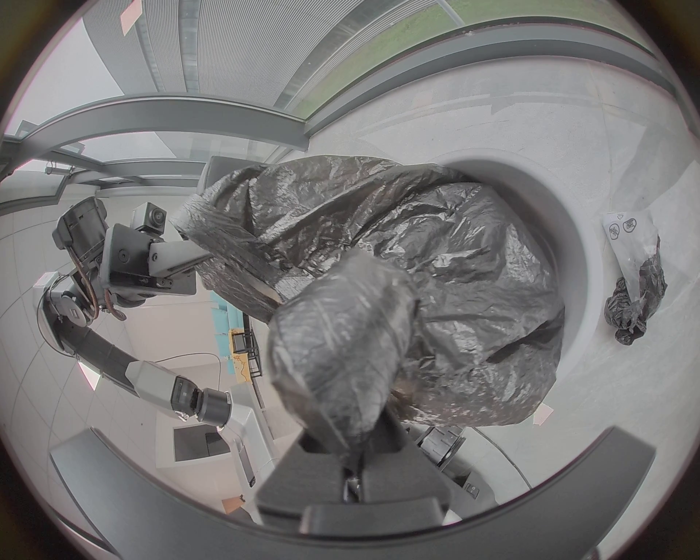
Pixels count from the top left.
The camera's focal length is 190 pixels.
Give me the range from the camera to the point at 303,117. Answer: about 30.6 in
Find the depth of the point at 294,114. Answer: about 29.6 in
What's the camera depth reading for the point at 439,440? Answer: about 10.9 in
